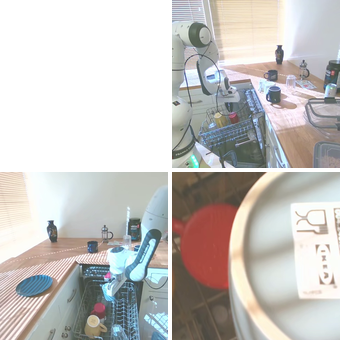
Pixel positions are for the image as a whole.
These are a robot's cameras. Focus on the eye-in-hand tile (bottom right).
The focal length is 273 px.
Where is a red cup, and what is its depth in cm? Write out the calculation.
Position in the image: (207, 245)
Edges: (193, 276), (201, 208)
Span in pixels = √((201 − 193)² + (276 − 208)²) = 68 px
Actual span ≈ 6.2 cm
Depth = focal length × actual span ÷ span in pixels = 273 × 6.2 ÷ 68 = 24.9 cm
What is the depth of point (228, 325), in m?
0.338
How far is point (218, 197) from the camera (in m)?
0.345
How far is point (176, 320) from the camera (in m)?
0.344
